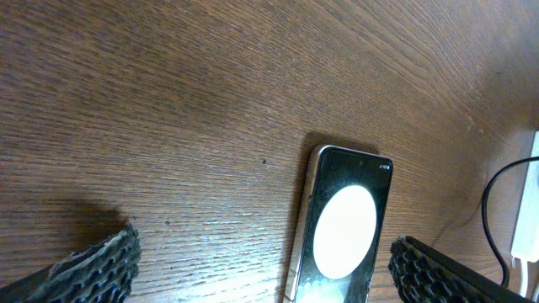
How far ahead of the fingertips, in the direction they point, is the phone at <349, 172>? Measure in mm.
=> 62 millimetres
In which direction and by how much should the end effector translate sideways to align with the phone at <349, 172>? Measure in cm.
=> 4.5 centimetres right
